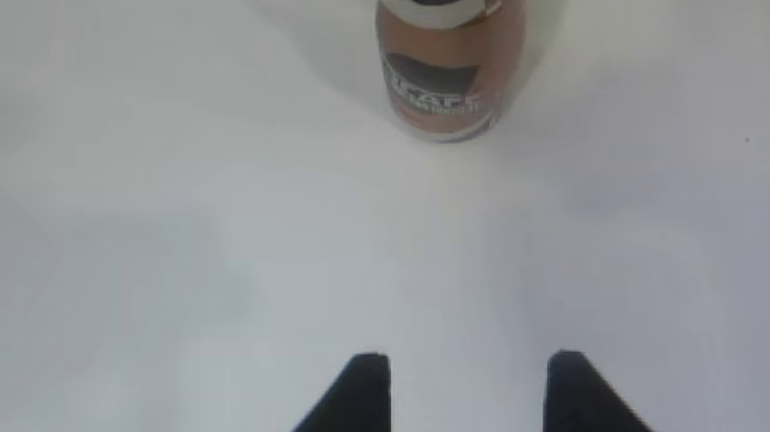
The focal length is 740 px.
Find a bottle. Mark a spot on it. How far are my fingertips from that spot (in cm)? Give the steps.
Where the fingertips would meet: pixel (468, 406), depth ≈ 12.0 cm
Bottle: pixel (450, 0), depth ≈ 23.5 cm
Forward = object depth - fingertip depth = 23.5 - 12.0 = 11.5 cm
Right of the fingertips ≈ -0.3 cm
Down from the fingertips ≈ -9.8 cm
Distance = √(forward² + right² + down²) = √(11.5² + (-0.3)² + (-9.8)²) = 15.1 cm
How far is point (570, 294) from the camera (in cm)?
33.8
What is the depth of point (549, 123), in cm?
35.4
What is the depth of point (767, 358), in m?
0.33
